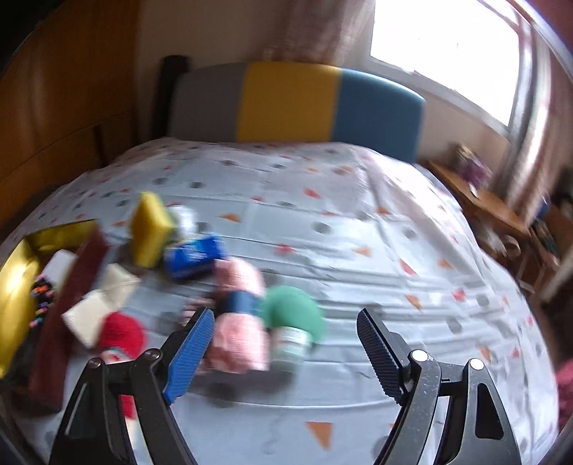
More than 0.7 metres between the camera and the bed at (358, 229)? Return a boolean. False
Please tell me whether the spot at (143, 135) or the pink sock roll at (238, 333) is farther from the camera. The spot at (143, 135) is the more distant one.
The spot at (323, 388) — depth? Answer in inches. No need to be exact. It's roughly 7 inches from the lens.
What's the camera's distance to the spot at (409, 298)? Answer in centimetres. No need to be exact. I'd say 27 centimetres.
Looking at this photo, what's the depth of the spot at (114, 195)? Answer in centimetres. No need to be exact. 40 centimetres.
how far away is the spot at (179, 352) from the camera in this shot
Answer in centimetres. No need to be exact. The depth is 7 centimetres.
